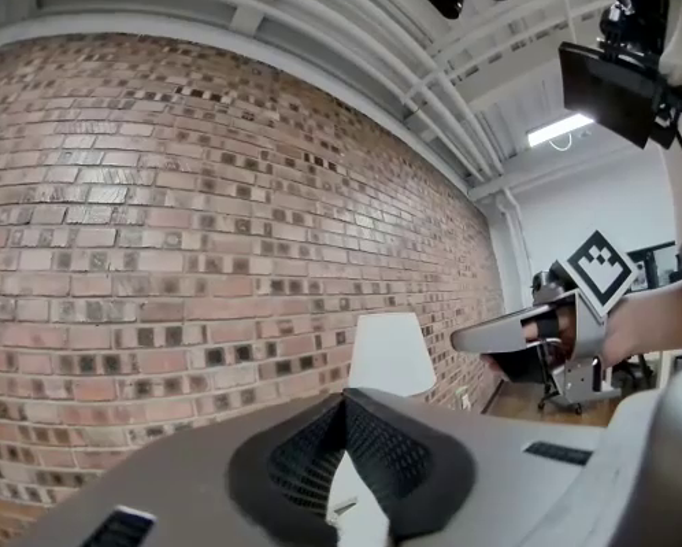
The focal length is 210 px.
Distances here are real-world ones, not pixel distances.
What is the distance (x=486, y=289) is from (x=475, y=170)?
1265 mm

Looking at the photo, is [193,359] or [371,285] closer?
[193,359]

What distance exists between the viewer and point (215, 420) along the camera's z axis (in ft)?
1.30

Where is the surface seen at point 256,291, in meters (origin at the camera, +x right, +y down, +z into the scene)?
(-0.236, 0.048, 0.552)

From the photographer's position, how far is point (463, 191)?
6.899 feet

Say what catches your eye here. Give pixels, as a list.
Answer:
- clip (340, 506)

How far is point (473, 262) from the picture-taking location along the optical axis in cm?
176.1

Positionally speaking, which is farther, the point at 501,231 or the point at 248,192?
the point at 501,231

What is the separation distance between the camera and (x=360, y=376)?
1.389ft

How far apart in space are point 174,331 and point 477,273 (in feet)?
7.19

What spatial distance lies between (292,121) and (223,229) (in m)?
0.60

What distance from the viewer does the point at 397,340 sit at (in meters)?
0.42

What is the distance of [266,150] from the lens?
0.67 m

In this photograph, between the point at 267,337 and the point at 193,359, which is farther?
the point at 267,337

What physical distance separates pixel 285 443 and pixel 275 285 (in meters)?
0.56

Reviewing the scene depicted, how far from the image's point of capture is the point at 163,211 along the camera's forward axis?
16.90 inches

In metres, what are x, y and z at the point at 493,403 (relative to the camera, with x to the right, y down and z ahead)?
(1.506, 1.237, 1.534)

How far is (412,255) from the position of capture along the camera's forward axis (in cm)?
108.3
